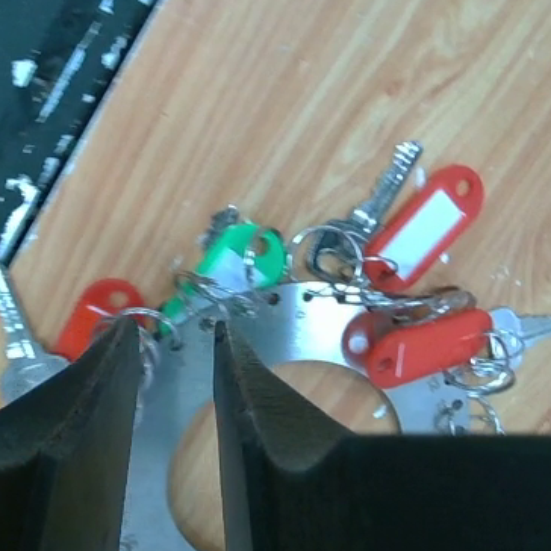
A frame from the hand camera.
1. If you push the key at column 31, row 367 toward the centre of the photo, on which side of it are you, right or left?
left
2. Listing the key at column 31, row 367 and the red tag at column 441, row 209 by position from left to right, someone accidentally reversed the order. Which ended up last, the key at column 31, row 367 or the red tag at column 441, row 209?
the key
